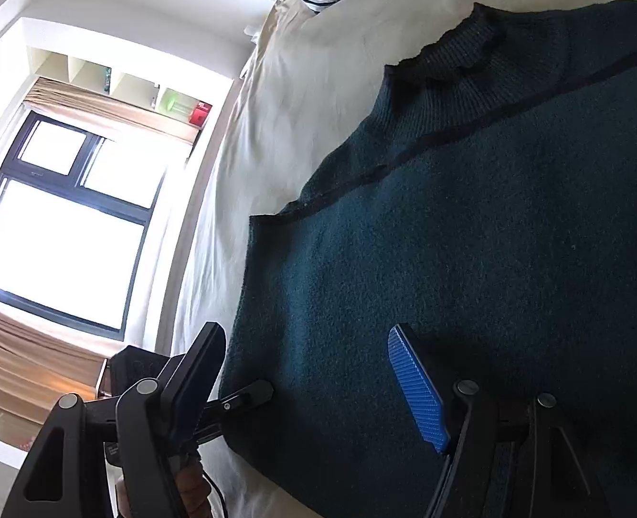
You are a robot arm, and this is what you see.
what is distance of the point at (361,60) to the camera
25.8 centimetres

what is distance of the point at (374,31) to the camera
25.6 centimetres

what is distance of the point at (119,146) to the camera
194.0 centimetres

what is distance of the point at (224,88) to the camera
166.6 centimetres

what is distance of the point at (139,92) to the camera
178.7 centimetres

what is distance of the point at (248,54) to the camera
165.7 centimetres

